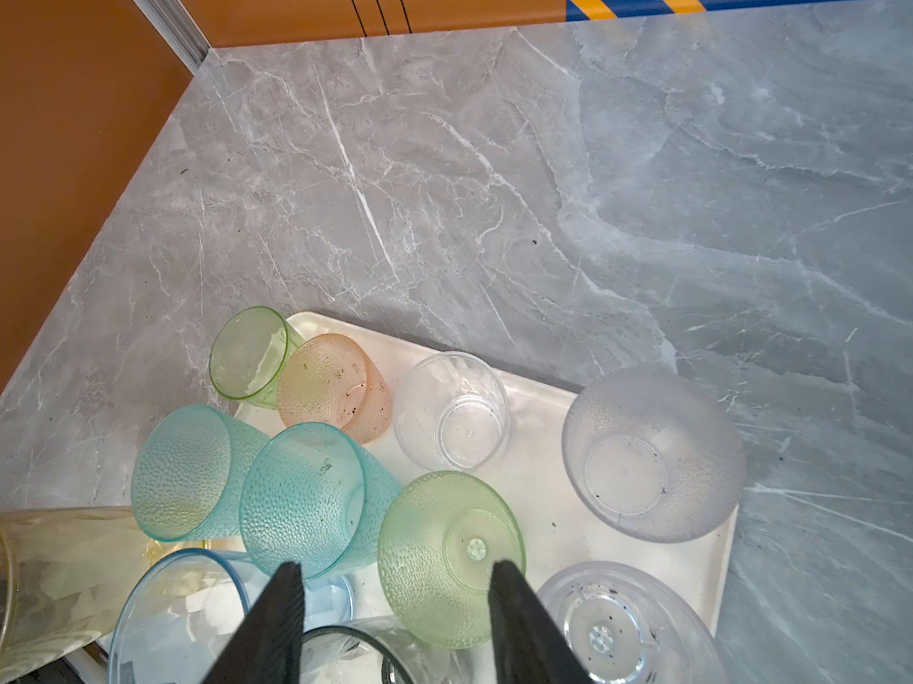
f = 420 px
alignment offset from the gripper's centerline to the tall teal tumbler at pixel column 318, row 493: 44 mm left; 87 mm down
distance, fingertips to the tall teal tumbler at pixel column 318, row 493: 147 mm
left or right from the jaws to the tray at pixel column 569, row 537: right
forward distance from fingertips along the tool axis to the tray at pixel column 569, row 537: 135 mm
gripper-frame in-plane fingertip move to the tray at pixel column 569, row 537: 115 mm right; 152 mm down
